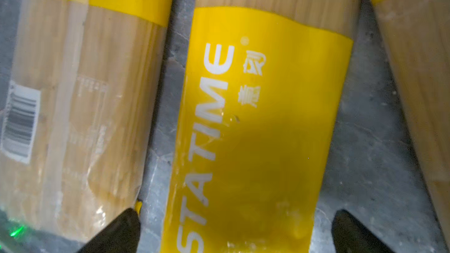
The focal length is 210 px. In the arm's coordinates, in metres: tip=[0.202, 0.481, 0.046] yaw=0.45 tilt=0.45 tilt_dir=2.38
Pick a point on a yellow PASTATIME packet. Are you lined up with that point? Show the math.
Yellow PASTATIME packet: pixel (258, 106)
Going straight down, the gripper lands at: (235, 214)
Error right in the image ≈ 0.011 m
Error up in the image ≈ 0.048 m
Image right, in the arm's axes = (cos(yaw), sin(yaw)) = (cos(0.45), sin(0.45)) = (0.900, 0.435)
Image up, in the arm's axes = (-sin(yaw), cos(yaw)) = (-0.435, 0.900)
Move = error right × image right + error up × image up = 0.011 × (0.900, 0.435) + 0.048 × (-0.435, 0.900) = (-0.011, 0.048) m
New position = tip + move = (0.202, 0.481) + (-0.011, 0.048) = (0.191, 0.529) m
Length of the move = √((-0.011)² + 0.048²) = 0.049 m
Lined up (within 0.02 m)? 0.049 ≥ 0.02, so no
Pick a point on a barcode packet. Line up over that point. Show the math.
Barcode packet: pixel (74, 93)
Going straight down, the gripper lands at: (235, 214)
Error right in the image ≈ -0.083 m
Error up in the image ≈ 0.053 m
Image right, in the arm's axes = (cos(yaw), sin(yaw)) = (cos(0.45), sin(0.45)) = (0.900, 0.435)
Image up, in the arm's axes = (-sin(yaw), cos(yaw)) = (-0.435, 0.900)
Move = error right × image right + error up × image up = -0.083 × (0.900, 0.435) + 0.053 × (-0.435, 0.900) = (-0.098, 0.012) m
New position = tip + move = (0.202, 0.481) + (-0.098, 0.012) = (0.104, 0.493) m
Length of the move = √((-0.098)² + 0.012²) = 0.099 m
Lined up before moving (within 0.02 m)? 0.099 ≥ 0.02, so no
